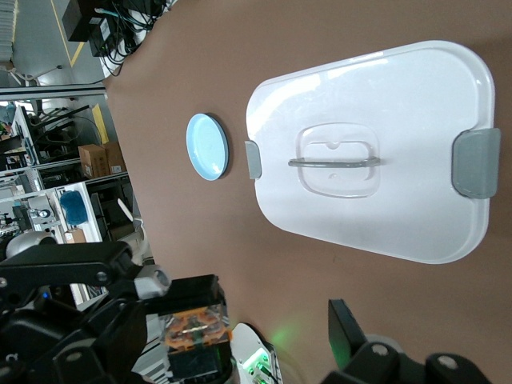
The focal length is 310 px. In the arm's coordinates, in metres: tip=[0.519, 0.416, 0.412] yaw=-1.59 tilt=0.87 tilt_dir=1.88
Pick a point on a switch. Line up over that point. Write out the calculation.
Switch: at (192, 333)
Going straight down, the gripper lands at: (426, 189)
Offset right in the image ≈ -0.014 m
Offset up in the image ≈ -0.014 m
Image right, in the arm's axes = (cos(yaw), sin(yaw)) = (cos(-1.59), sin(-1.59)) = (-0.019, -1.000)
Image up, in the arm's axes = (-sin(yaw), cos(yaw)) = (1.000, -0.019)
Move = offset right * image right + offset up * image up = -0.014 * (-0.019, -1.000) + (-0.014) * (1.000, -0.019) = (-0.014, 0.014) m
Target = tip + move = (0.519, 0.416) + (-0.014, 0.014) = (0.505, 0.430) m
Length of the move = sqrt((-0.014)^2 + 0.014^2) = 0.01980 m
Lined up already (within 0.02 m)? 0.01980 < 0.02, so yes
